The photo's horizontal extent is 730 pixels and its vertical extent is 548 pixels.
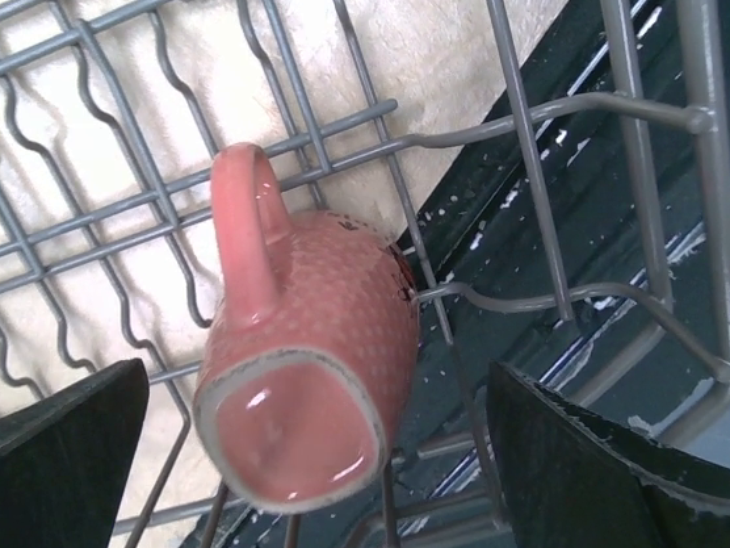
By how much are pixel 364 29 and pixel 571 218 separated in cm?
9.9

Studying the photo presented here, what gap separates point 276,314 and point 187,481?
0.529 feet

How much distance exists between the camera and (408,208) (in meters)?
0.210

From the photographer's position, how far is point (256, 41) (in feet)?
0.612

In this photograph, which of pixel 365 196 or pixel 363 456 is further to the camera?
pixel 365 196

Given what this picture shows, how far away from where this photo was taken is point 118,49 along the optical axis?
188 millimetres

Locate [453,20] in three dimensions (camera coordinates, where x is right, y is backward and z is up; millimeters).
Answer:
(29, -186, 83)

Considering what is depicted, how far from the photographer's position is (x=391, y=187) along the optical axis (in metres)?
0.207

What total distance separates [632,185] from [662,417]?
0.103m

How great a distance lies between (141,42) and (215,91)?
29 mm

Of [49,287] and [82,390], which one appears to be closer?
[82,390]

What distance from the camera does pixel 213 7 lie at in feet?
0.601

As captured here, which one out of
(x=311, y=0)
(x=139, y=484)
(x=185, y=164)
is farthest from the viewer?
(x=139, y=484)

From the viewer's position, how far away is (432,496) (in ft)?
0.835

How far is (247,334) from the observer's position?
0.453ft

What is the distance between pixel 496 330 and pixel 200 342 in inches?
4.74

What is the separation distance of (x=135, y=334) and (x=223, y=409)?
0.385ft

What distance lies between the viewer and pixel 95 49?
0.607 ft

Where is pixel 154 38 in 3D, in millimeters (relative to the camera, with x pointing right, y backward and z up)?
(-71, -187, 79)

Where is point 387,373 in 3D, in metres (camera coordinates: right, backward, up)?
(0.006, -0.148, -0.026)

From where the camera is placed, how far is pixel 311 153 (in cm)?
20.3

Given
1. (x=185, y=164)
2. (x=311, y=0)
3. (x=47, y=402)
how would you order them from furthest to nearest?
(x=185, y=164) → (x=311, y=0) → (x=47, y=402)
